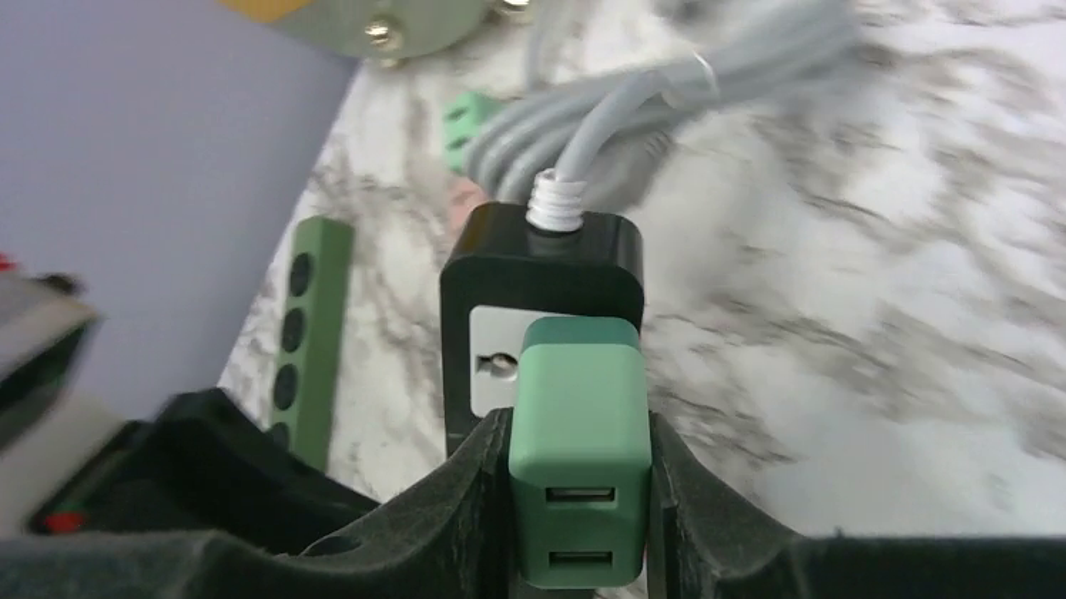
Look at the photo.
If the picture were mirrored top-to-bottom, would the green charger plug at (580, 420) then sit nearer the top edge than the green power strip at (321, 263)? Yes.
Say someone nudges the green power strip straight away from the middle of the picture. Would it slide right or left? Left.
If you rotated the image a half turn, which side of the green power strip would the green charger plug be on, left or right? Left.
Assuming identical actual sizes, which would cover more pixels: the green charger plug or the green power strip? The green charger plug.
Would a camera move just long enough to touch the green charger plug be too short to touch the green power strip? Yes.
